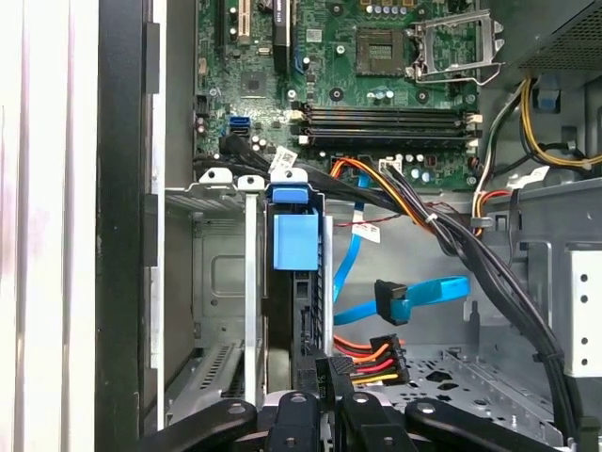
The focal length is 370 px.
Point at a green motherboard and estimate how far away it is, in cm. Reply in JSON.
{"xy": [352, 51], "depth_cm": 32.1}
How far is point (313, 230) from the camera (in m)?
0.176
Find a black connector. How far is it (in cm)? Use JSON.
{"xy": [398, 353], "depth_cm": 18.3}
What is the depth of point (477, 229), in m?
0.302
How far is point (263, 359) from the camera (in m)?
0.180
